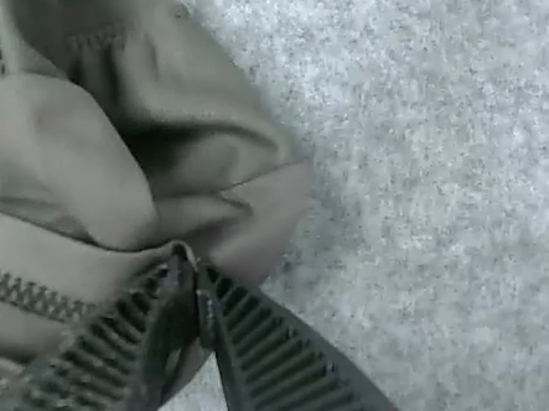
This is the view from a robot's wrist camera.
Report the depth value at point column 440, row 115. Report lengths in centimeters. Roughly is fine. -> 17cm
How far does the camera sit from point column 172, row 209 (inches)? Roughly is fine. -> 6in
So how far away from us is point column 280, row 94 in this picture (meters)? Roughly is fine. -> 0.17m
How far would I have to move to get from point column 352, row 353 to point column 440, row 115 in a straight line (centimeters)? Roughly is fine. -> 8cm
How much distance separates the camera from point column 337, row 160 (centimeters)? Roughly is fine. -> 17cm
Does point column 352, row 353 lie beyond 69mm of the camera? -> yes
